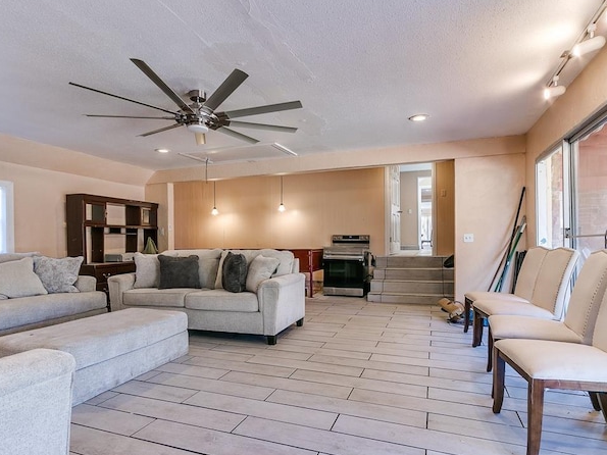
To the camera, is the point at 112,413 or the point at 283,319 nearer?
the point at 112,413

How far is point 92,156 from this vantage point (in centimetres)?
553

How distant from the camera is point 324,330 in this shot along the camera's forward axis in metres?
4.15

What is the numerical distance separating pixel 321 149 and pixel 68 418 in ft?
15.3

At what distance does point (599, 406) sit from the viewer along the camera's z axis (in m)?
2.12

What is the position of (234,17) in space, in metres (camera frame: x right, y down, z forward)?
(-0.41, -1.24, 2.05)

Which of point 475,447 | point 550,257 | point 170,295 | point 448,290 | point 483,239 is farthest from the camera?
point 448,290

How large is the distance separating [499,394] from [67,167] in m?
6.31

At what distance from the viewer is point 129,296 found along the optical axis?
4152 millimetres

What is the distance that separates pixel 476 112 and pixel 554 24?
162 centimetres

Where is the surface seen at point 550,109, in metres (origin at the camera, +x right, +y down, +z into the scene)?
(2.56, -1.22, 3.58)

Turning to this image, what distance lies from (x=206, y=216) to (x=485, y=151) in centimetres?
614

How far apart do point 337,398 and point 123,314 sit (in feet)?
6.74

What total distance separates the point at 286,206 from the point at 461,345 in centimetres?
511

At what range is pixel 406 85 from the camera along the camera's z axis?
3033mm

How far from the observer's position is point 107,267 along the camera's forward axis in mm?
5675

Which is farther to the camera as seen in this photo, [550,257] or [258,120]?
[258,120]

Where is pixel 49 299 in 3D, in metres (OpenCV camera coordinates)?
(-2.68, 0.76, 3.69)

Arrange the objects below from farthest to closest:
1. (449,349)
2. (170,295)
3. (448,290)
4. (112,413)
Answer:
(448,290), (170,295), (449,349), (112,413)

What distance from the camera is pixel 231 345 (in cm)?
360

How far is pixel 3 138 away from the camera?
14.4 ft

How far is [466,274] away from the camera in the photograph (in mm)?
4853

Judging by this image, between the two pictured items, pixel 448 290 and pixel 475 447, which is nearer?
pixel 475 447
